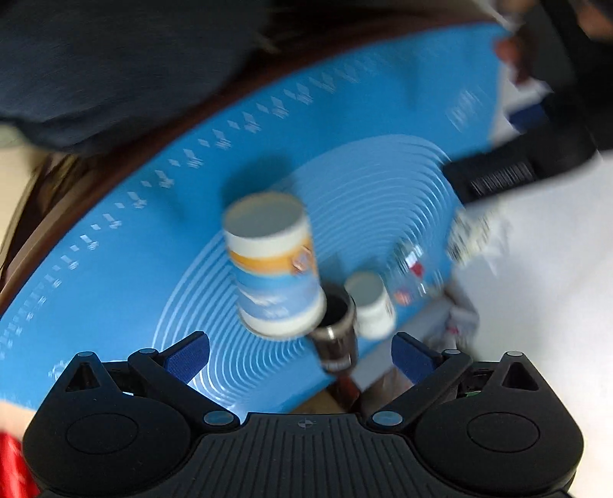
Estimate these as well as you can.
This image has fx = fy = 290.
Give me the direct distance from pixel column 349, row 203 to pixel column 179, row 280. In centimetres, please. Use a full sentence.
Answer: The distance from pixel column 349, row 203 to pixel column 179, row 280 is 16.8 centimeters.
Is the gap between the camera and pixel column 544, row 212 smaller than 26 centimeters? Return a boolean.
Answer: false
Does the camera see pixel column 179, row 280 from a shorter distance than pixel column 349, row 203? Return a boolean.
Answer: true
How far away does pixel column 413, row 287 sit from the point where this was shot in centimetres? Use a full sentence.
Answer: Pixel column 413, row 287 has a depth from the camera of 34.5 centimeters.
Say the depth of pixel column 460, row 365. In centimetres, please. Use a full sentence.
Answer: Seen from the camera, pixel column 460, row 365 lies at a depth of 7.9 centimeters.
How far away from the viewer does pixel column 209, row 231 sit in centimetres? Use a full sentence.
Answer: Pixel column 209, row 231 lies at roughly 19.4 centimeters from the camera.
